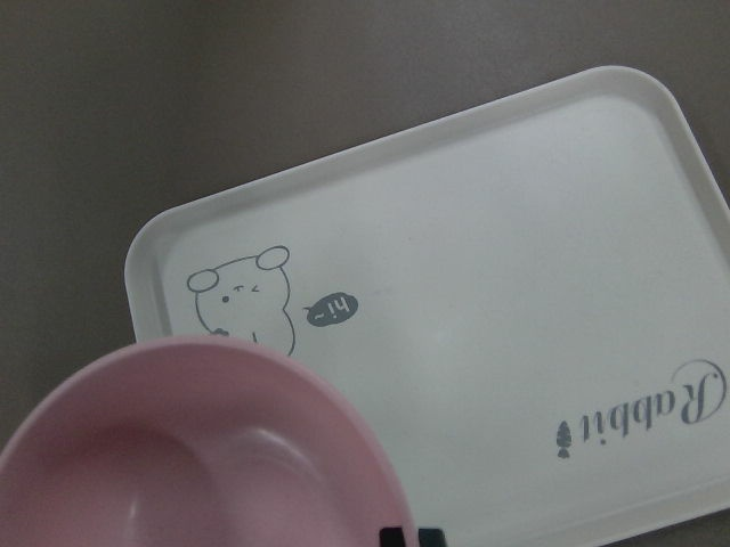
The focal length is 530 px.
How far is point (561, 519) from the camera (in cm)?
24.8
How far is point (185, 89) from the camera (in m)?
0.319
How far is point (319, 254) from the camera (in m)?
0.288
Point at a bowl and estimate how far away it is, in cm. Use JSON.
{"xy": [194, 456], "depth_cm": 20.3}
